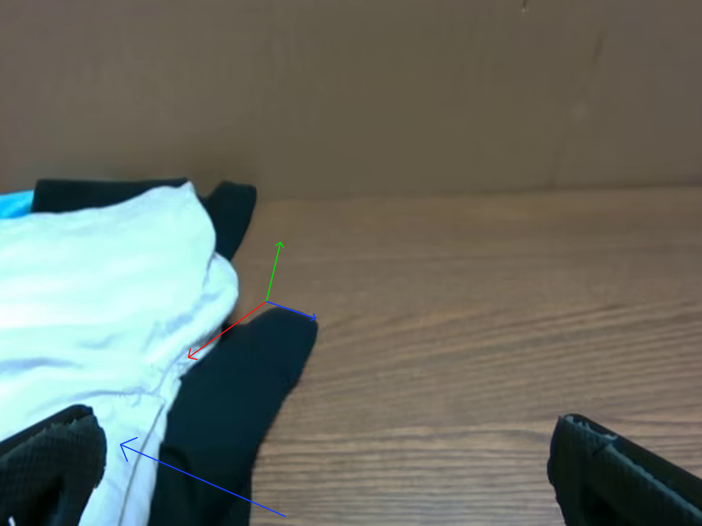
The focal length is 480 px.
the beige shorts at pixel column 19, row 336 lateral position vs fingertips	left by 19.0 cm
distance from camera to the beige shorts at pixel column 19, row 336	29.1 cm
